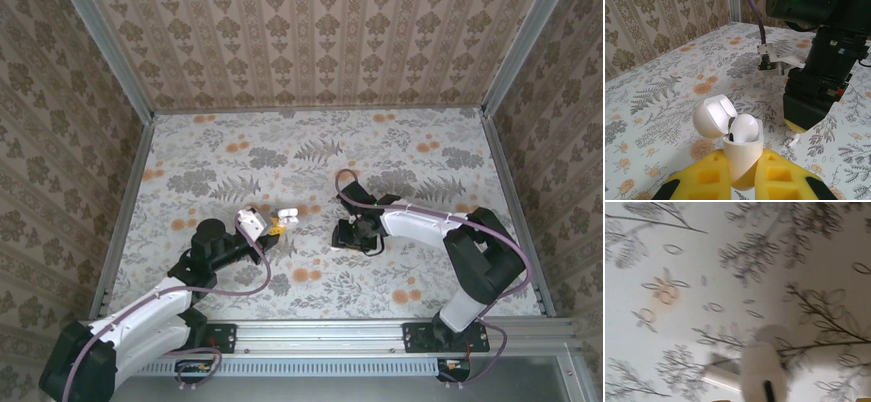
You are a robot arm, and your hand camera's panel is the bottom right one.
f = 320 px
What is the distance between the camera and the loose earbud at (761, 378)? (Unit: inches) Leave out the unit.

4

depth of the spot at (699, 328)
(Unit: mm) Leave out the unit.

117

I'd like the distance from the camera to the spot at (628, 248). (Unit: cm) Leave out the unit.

12

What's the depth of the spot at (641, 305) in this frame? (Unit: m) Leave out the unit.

0.13

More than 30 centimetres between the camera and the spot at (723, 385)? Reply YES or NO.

NO

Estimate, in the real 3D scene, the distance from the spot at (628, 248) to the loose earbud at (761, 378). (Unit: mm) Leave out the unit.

64

